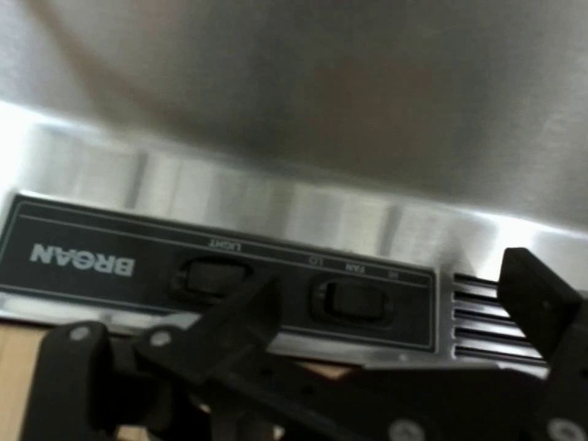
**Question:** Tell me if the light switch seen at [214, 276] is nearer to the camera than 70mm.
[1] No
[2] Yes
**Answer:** 1

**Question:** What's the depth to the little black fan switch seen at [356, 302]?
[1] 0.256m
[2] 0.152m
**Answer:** 2

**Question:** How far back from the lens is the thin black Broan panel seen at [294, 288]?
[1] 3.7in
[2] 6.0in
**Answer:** 2

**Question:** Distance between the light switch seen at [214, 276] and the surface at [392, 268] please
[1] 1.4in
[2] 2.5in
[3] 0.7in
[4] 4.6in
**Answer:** 2

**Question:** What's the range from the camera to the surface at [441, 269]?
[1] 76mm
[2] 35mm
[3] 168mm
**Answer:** 3

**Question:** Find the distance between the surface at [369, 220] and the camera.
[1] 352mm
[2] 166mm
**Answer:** 2

